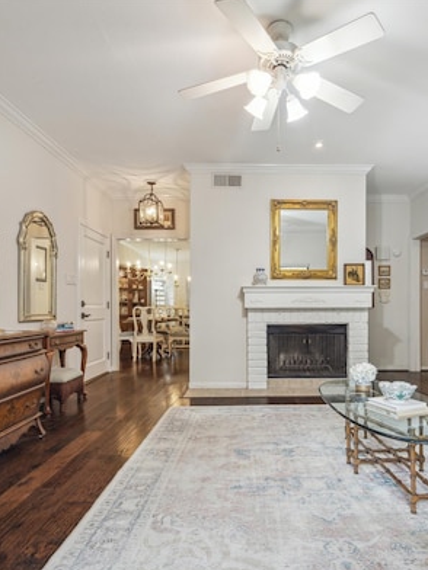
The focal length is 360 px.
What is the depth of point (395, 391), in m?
2.048
